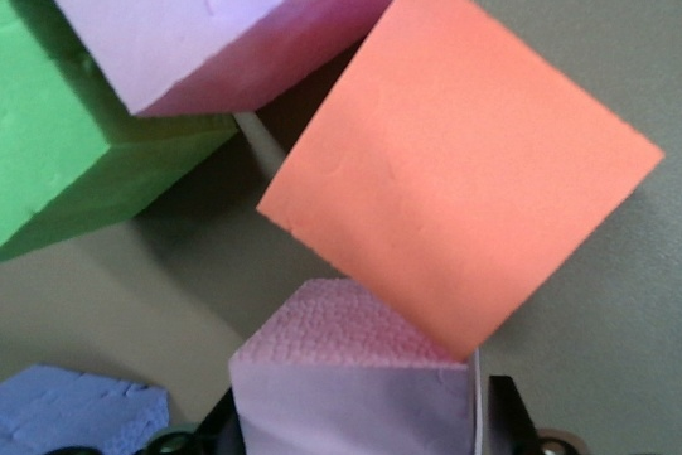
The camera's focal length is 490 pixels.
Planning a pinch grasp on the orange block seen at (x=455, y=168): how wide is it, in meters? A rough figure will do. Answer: Probably around 0.06 meters.
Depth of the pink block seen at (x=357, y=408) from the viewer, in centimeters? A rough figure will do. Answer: Roughly 12 centimeters from the viewpoint.
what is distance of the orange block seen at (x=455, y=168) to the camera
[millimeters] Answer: About 98 millimeters from the camera.
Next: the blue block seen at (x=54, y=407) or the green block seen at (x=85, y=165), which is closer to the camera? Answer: The green block.
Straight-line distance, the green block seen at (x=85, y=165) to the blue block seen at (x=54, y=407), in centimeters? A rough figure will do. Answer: About 13 centimeters apart.
